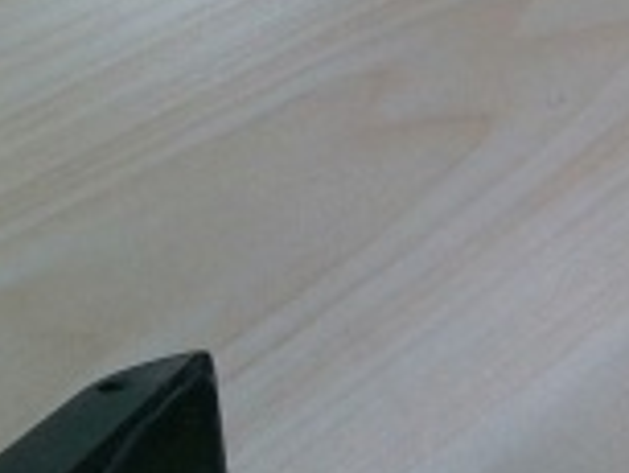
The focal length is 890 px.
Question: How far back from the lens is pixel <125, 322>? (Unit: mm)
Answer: The camera is separated from pixel <125, 322> by 161 mm.

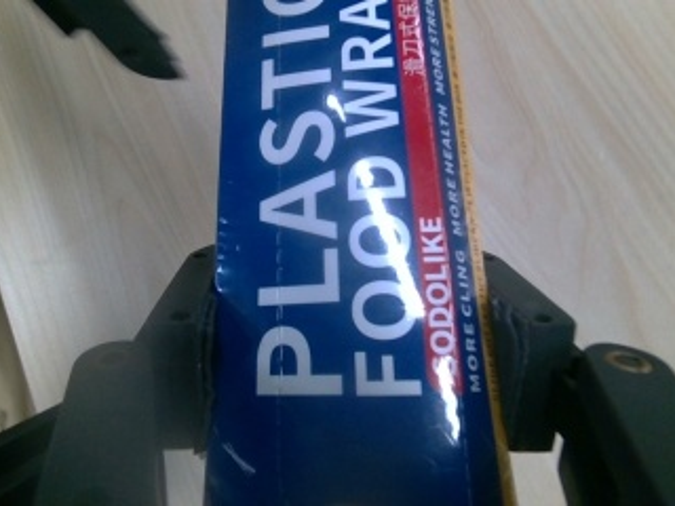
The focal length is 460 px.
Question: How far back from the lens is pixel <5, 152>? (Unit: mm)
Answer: The camera is separated from pixel <5, 152> by 216 mm.

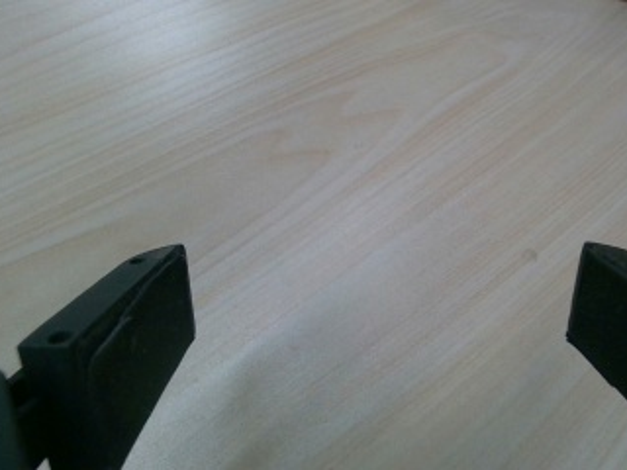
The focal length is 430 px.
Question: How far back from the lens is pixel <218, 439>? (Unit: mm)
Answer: The camera is separated from pixel <218, 439> by 130 mm.

